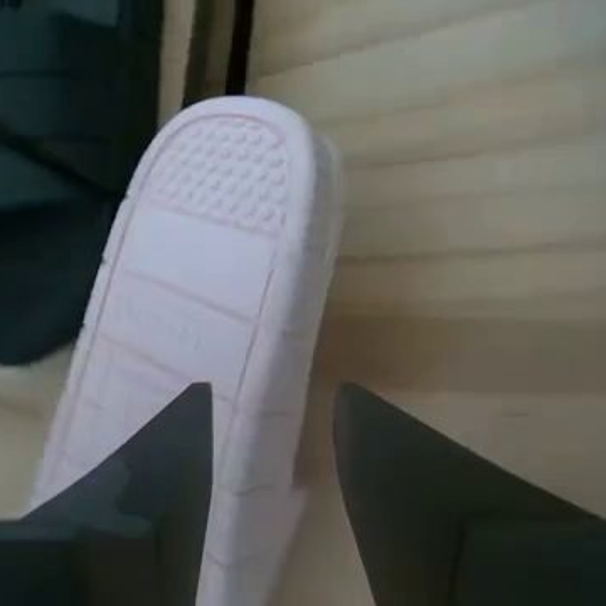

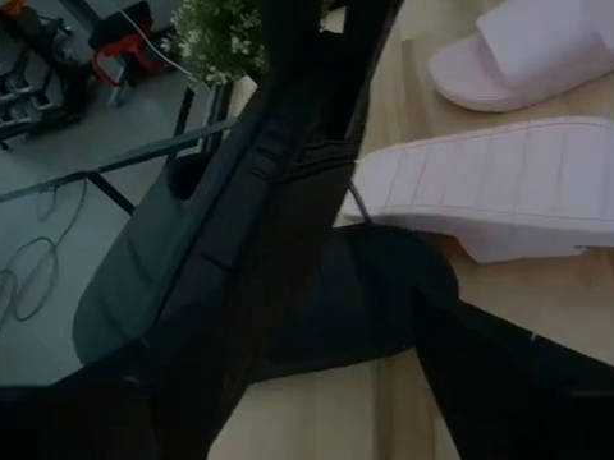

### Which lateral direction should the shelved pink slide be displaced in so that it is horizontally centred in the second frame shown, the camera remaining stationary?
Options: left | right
left

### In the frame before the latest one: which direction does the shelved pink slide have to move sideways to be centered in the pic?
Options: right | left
right

